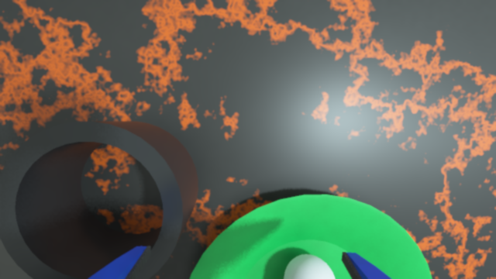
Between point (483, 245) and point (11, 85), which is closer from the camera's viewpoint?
point (11, 85)

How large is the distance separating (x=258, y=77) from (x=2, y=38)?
0.591ft

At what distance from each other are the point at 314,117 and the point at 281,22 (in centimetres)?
7.5

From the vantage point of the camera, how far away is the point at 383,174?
0.173 metres

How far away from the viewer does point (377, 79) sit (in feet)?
0.544

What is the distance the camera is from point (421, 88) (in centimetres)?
16.8

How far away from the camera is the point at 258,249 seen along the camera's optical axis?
16.4cm

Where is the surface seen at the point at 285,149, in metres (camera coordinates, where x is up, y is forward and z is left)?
(-0.007, 0.167, -0.029)

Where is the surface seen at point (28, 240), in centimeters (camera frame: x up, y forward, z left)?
(-5.5, 11.7, 11.8)

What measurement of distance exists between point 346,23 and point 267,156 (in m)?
0.116

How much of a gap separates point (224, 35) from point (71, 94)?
0.387 ft

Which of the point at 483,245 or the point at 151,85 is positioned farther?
the point at 483,245

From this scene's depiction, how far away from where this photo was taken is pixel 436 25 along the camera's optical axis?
0.165 meters

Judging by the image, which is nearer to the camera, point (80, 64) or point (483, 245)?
point (80, 64)

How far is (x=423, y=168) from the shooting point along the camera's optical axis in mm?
174

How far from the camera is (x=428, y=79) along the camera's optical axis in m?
0.168

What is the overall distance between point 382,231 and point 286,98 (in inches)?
4.81

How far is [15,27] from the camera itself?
0.149 m

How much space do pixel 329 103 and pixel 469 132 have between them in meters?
0.119

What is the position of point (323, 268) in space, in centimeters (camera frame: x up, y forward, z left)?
(-8.7, 14.6, -5.1)

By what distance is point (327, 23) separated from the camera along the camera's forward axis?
16.0 cm
